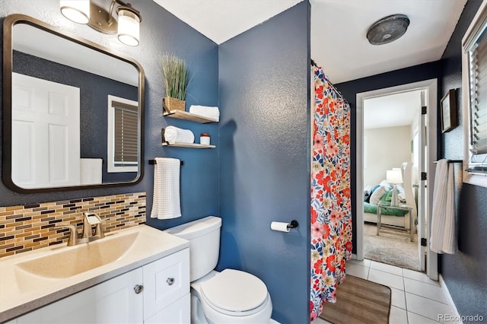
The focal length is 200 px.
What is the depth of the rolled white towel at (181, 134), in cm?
140.9
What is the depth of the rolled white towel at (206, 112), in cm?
158.8
